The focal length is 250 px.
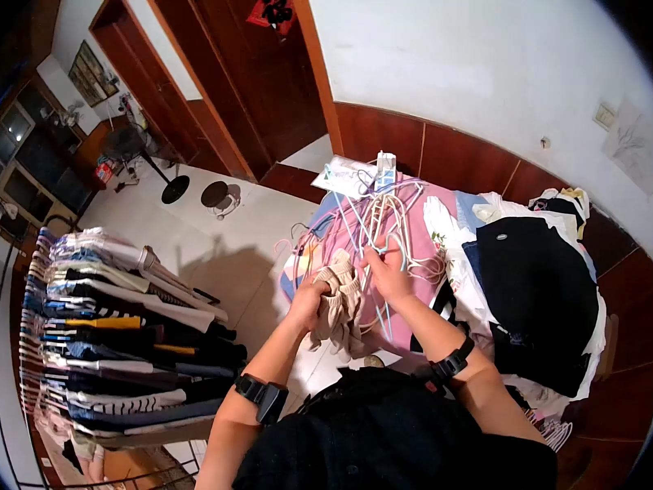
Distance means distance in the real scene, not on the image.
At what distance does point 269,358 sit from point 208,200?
6.399ft

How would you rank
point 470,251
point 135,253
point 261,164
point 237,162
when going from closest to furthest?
point 470,251
point 135,253
point 237,162
point 261,164

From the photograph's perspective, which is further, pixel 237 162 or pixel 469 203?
pixel 237 162

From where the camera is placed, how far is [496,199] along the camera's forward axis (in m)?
0.734

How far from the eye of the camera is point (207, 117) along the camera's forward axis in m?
1.494

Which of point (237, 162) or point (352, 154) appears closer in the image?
point (352, 154)

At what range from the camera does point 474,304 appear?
0.543m

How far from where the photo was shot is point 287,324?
40.2 centimetres

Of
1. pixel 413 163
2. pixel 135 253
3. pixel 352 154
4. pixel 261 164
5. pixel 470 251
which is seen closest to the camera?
pixel 470 251

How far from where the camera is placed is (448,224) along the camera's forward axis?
77.4 centimetres

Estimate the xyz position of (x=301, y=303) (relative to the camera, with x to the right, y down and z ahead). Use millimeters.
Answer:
(-42, 99, 417)

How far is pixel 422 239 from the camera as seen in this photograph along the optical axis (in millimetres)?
793

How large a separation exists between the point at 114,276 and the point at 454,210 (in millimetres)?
1200

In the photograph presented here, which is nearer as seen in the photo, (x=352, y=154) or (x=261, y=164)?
(x=352, y=154)

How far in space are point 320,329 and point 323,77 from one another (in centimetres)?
96.6

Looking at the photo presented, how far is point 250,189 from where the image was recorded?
6.927 ft

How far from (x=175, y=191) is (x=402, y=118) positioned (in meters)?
2.493

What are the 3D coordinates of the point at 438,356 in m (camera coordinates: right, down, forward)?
(0.191, 0.182, 0.361)

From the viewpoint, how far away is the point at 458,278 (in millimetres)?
652

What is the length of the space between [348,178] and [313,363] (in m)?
1.021

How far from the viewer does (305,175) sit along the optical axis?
2.240 metres

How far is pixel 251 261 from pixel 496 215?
1652 mm

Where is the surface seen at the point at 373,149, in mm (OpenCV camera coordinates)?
(224, -456, 1121)
